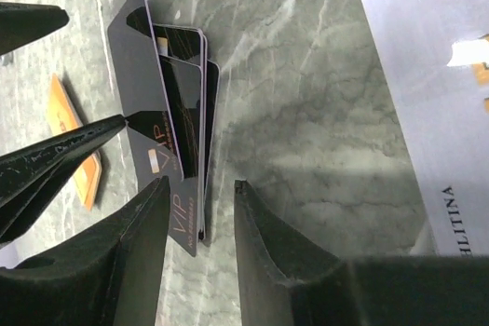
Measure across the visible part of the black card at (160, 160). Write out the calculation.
Physical size ≈ 12.2 cm
Endpoints: (118, 12), (186, 249)
Apparent size = sqrt((186 - 118)^2 + (249 - 12)^2) = 247 px
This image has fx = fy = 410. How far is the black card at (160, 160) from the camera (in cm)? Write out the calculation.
Depth = focal length * physical size / apparent size = 410 * 12.2 / 247 = 20.3 cm
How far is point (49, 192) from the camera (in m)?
0.198
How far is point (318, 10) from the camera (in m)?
0.112
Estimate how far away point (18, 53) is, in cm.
40.5
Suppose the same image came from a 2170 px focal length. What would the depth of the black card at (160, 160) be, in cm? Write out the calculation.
Depth = focal length * physical size / apparent size = 2170 * 12.2 / 247 = 107.2 cm
